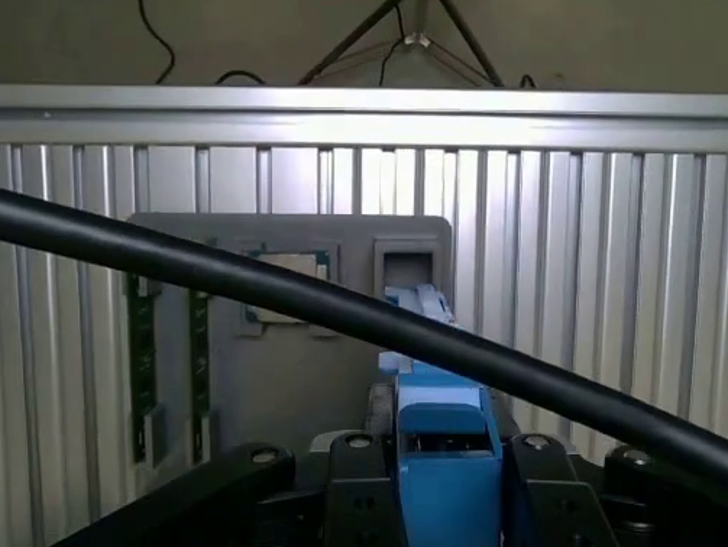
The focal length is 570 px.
what is distance of the disk located at [442, 444] to the camera
Roughly is fine. Reply in plain English.
Answer:
From the viewpoint of this photo, the disk located at [442, 444] is 4 in away.
Measure the disk located at [442, 444] to pixel [220, 139], straight line. Roughly is fine. Reply in plain English.
Answer:
The segment joining the disk located at [442, 444] and pixel [220, 139] has a length of 12 in.
how far is pixel [128, 71] from the grey holder located at [290, 365] in real life
Roughly is fine. Reply in plain English.
Answer:
The direct distance between the grey holder located at [290, 365] and pixel [128, 71] works out to 41 in.
